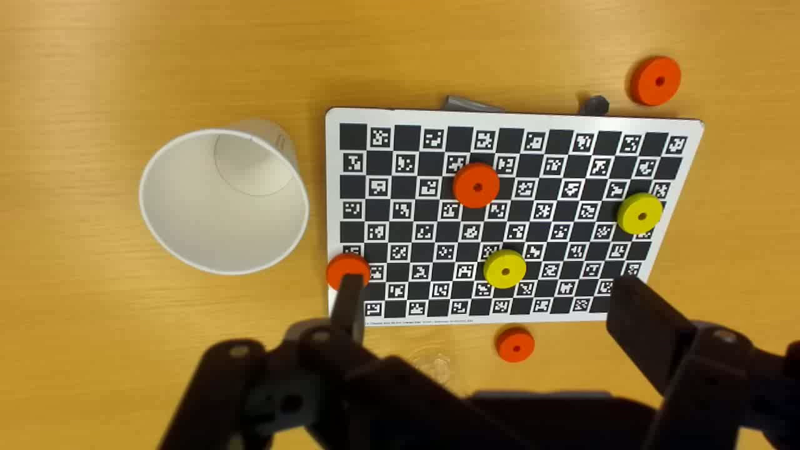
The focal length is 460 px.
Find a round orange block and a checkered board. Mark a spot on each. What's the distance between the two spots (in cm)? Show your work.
Round orange block: at (476, 182), depth ≈ 35.5 cm
Checkered board: at (573, 161), depth ≈ 36.7 cm
Offset across the image ≈ 8.1 cm
Depth offset = 36.7 − 35.5 = 1.2 cm
Total distance = √(offset across the image² + depth offset²) = √(8.1² + 1.2²) = 8.2 cm
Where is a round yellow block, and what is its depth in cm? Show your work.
Position in the image: (504, 267)
Edge pixels: (485, 278), (523, 259)
Size in pixels = √((523 − 485)² + (278 − 259)²) = 42 px
Physical size ≈ 3.6 cm
Distance = focal length × physical size ÷ size in pixels = 460 × 3.6 ÷ 42 = 39.4 cm
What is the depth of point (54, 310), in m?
0.388
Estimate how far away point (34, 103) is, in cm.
32.2
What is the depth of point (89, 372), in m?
0.417
